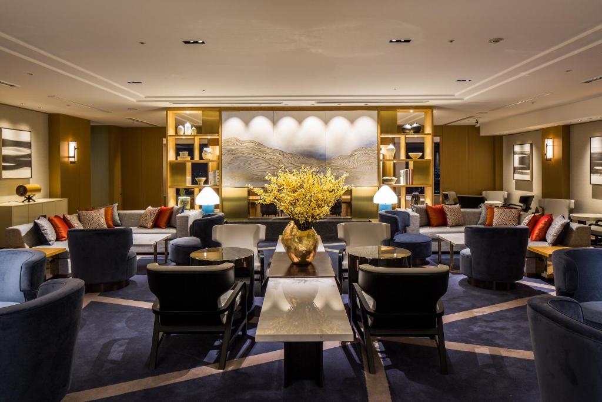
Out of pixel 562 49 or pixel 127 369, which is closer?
pixel 127 369

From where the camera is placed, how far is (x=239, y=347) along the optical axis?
3.97 metres

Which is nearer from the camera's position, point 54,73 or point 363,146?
point 54,73

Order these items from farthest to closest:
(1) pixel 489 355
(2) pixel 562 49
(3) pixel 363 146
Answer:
1. (3) pixel 363 146
2. (2) pixel 562 49
3. (1) pixel 489 355

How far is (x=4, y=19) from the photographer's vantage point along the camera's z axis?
4316 millimetres

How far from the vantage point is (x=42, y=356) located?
261 cm

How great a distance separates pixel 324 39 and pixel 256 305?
3049 millimetres

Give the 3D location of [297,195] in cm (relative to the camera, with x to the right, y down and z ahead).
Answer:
(-3, -4, 392)

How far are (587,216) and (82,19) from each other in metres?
10.0

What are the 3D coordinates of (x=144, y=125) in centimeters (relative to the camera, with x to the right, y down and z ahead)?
(-477, -229, 1414)

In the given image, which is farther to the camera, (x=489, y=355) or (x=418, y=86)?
(x=418, y=86)

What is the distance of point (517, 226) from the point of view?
564 cm

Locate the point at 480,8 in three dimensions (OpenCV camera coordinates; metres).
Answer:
(1.59, -1.71, 4.12)

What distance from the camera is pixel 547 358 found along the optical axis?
2.25 meters

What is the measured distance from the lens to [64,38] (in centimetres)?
493

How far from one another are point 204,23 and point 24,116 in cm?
779

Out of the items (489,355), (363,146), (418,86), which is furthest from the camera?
(363,146)

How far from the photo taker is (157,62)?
6047 mm

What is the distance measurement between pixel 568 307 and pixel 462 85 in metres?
5.77

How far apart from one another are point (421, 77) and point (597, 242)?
555 cm

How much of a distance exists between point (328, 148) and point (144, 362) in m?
6.80

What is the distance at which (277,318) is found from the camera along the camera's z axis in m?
2.67

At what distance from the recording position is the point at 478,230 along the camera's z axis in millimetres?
5812
